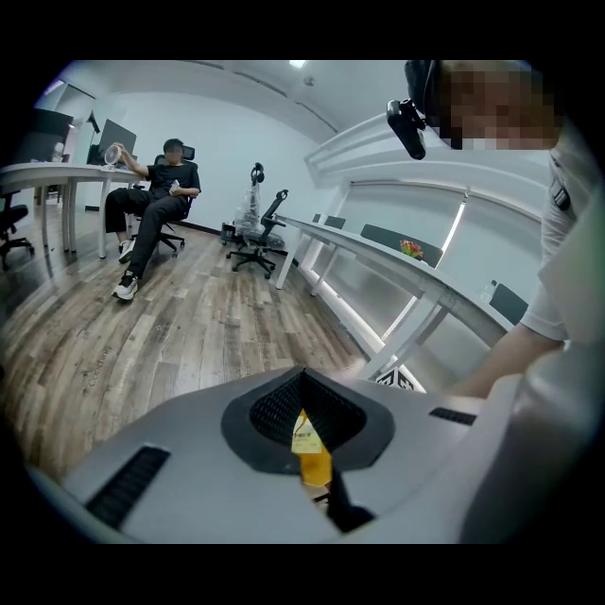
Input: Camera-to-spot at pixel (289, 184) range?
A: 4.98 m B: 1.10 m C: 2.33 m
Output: C: 2.33 m
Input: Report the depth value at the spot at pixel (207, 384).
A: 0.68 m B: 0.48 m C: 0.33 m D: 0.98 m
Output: B: 0.48 m
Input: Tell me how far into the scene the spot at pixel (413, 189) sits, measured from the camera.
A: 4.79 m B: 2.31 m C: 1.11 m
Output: C: 1.11 m
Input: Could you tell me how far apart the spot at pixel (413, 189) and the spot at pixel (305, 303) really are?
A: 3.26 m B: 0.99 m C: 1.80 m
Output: C: 1.80 m
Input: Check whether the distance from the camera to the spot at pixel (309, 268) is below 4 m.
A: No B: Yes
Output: B: Yes
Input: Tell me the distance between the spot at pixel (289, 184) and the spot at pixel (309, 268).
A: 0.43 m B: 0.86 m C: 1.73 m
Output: C: 1.73 m
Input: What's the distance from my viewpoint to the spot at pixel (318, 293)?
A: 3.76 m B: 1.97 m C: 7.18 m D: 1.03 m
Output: B: 1.97 m
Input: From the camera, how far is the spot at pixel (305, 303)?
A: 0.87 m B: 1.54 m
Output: B: 1.54 m
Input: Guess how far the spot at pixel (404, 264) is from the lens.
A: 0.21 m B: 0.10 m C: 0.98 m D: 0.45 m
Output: D: 0.45 m
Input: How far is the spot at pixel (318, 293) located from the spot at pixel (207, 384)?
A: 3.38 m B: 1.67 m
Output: B: 1.67 m
